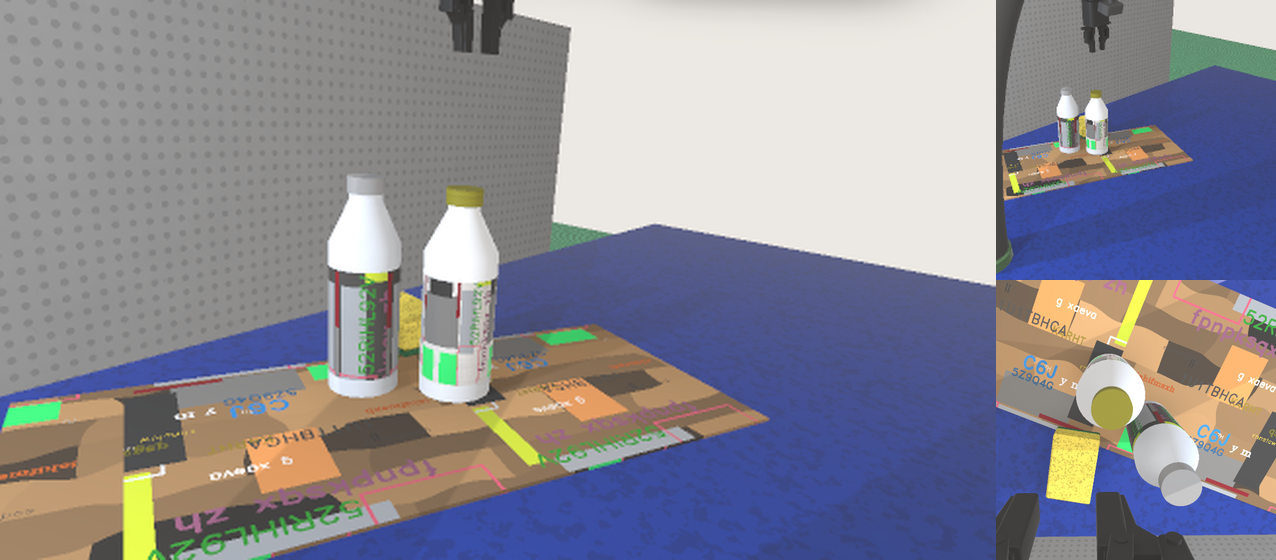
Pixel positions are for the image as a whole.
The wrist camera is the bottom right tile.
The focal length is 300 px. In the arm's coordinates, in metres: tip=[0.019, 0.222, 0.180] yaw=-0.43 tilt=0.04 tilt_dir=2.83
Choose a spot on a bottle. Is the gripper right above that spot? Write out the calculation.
Bottle: pixel (1110, 399)
Spot straight below the gripper: (1087, 414)
Error right in the image ≈ 0.018 m
Error up in the image ≈ 0.020 m
Image right, in the arm's axes = (cos(yaw), sin(yaw)) = (cos(-0.43), sin(-0.43)) = (0.909, -0.417)
Image up, in the arm's axes = (-sin(yaw), cos(yaw)) = (0.417, 0.909)
Move = error right × image right + error up × image up = 0.018 × (0.909, -0.417) + 0.020 × (0.417, 0.909) = (0.025, 0.011) m
Target = tip + move = (0.019, 0.222) + (0.025, 0.011) = (0.044, 0.233) m
Length of the move = √(0.025² + 0.011²) = 0.027 m
Lined up (within 0.02 m)? 0.027 ≥ 0.02, so no
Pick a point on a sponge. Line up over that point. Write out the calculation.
Sponge: pixel (1073, 464)
Spot straight below the gripper: (1087, 414)
Error right in the image ≈ -0.025 m
Error up in the image ≈ -0.092 m
Image right, in the arm's axes = (cos(yaw), sin(yaw)) = (cos(-0.43), sin(-0.43)) = (0.909, -0.417)
Image up, in the arm's axes = (-sin(yaw), cos(yaw)) = (0.417, 0.909)
Move = error right × image right + error up × image up = -0.025 × (0.909, -0.417) + (-0.092) × (0.417, 0.909) = (-0.061, -0.073) m
Target = tip + move = (0.019, 0.222) + (-0.061, -0.073) = (-0.042, 0.149) m
Length of the move = √((-0.061)² + (-0.073)²) = 0.095 m
Lined up to begin with (within 0.02 m)? 0.095 ≥ 0.02, so no
